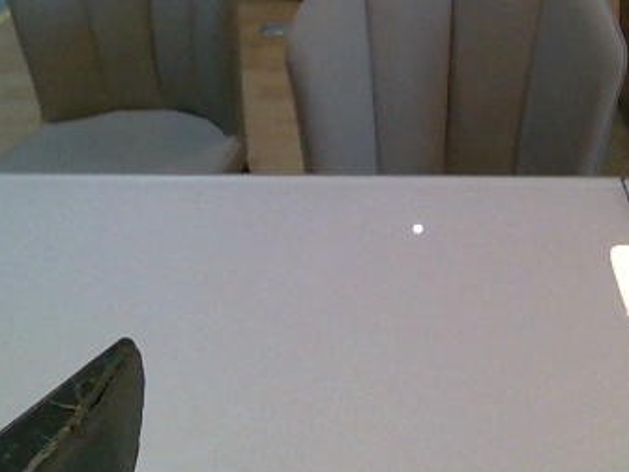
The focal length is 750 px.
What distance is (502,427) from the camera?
0.517 meters

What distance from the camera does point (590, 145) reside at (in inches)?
40.36

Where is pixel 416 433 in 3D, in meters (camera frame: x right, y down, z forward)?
(0.071, 0.137, 0.517)

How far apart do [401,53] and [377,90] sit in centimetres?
6.5

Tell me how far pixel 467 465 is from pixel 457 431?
3.0 cm

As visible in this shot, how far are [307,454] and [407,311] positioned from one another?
0.168 meters

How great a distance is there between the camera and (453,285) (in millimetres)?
651

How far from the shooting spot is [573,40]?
98.4cm

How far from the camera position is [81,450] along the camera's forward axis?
8.5 cm

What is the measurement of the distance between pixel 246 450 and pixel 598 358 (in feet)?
0.901

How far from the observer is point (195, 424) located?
541 millimetres

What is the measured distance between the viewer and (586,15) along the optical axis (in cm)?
97.1

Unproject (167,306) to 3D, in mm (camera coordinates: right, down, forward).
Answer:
(-125, 60, 660)

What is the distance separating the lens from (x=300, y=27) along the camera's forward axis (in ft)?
3.318

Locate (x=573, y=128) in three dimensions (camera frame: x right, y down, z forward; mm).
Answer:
(370, -154, 1030)

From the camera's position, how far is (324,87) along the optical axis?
1.032 meters
